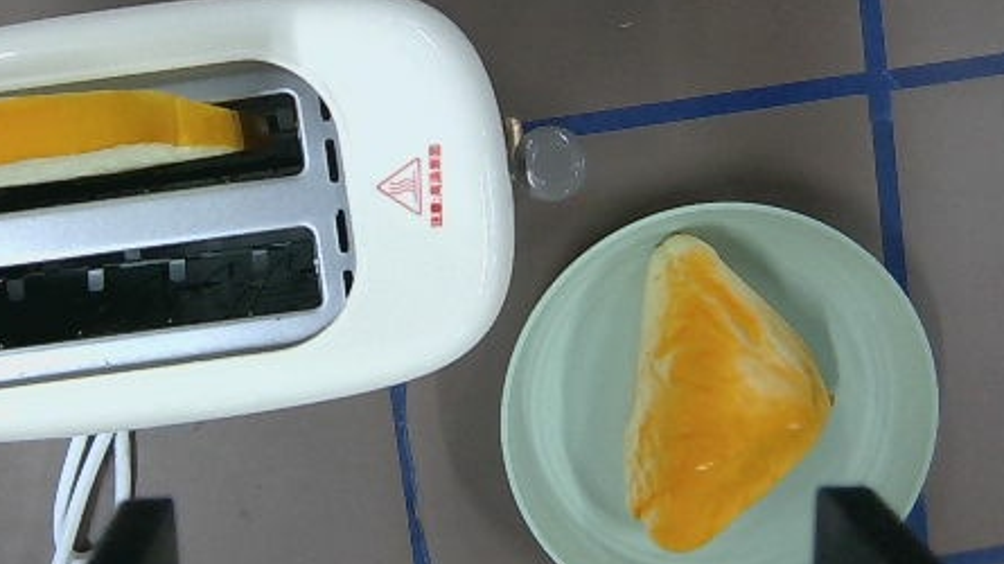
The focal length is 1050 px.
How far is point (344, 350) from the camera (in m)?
0.320
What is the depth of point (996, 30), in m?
0.480
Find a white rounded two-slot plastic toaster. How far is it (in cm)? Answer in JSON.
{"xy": [432, 294], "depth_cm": 31.9}
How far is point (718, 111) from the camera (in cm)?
48.2
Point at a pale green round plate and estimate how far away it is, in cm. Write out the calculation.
Location: (562, 454)
Edges: (553, 558), (878, 262)
Span in pixels = sqrt((878 - 553)^2 + (558 - 262)^2) = 440 px
Real span: about 19.8 cm
Distance from the camera = focal length * real span / span in pixels = 1050 * 19.8 / 440 = 47.2 cm
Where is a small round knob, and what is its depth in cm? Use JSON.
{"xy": [549, 163], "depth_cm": 33.9}
